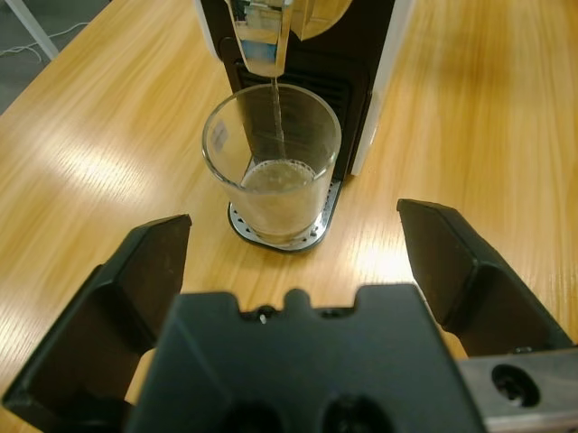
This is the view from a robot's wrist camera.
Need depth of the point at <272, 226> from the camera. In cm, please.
Around 17.3 centimeters.
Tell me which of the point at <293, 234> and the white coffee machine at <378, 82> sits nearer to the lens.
The white coffee machine at <378, 82>.
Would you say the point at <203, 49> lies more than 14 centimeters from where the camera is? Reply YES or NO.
YES.
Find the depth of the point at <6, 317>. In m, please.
Around 0.215 meters.
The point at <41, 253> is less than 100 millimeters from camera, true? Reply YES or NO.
NO.
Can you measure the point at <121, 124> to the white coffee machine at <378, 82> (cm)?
Around 28.0 centimeters.
